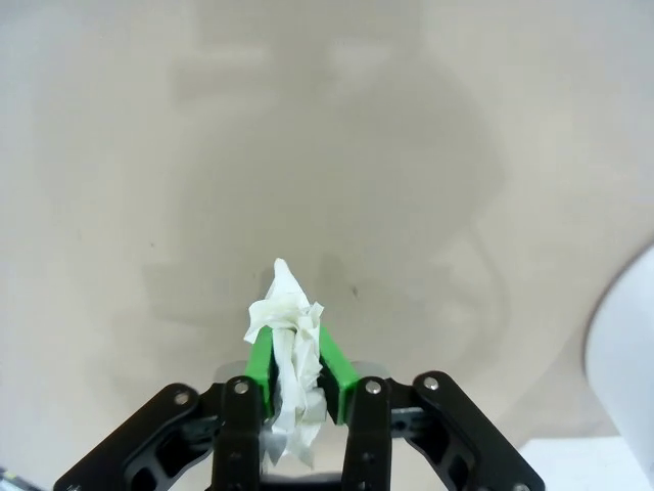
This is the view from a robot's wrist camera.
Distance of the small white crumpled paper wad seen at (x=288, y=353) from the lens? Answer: around 13.2 cm
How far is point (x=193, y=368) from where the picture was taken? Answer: around 17.8 cm
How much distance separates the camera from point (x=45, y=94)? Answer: around 10.9 cm
